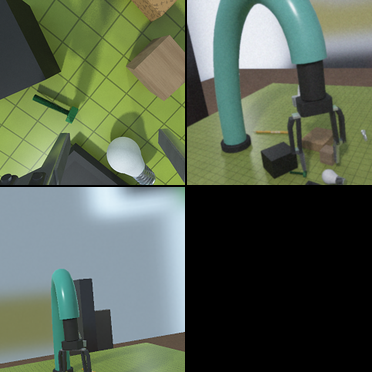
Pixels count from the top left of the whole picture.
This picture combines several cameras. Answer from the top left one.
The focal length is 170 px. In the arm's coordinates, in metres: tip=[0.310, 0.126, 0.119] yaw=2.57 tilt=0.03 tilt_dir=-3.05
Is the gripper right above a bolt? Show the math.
Bolt: at (51, 105)
Spot straight below the gripper: (110, 122)
Offset right in the picture ≈ -0.051 m
Offset up in the picture ≈ 0.022 m
Picture right, in the arm's axes = (cos(yaw), sin(yaw)) = (cos(2.57), sin(2.57)) = (-0.841, 0.541)
Picture up, in the arm's axes = (-sin(yaw), cos(yaw)) = (-0.541, -0.841)
Move = offset right × picture right + offset up × picture up = -0.051 × (-0.841, 0.541) + 0.022 × (-0.541, -0.841) = (0.031, -0.046) m
New position = tip + move = (0.310, 0.126) + (0.031, -0.046) = (0.341, 0.080) m
Distance to move = √(0.031² + (-0.046)²) = 0.055 m
Lined up (within 0.02 m)? 0.055 ≥ 0.02, so no
